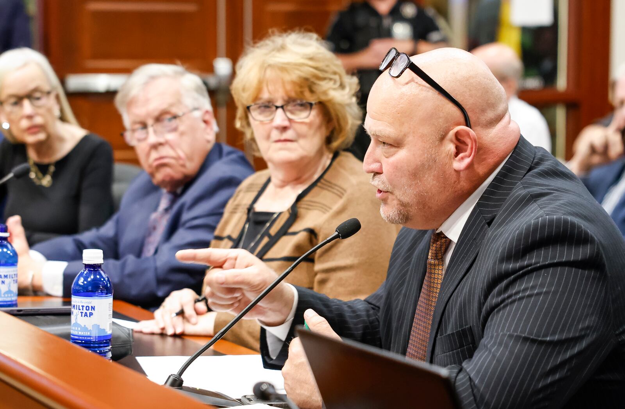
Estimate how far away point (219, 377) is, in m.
3.224
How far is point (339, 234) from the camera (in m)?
3.143
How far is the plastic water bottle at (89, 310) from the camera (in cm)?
319.2
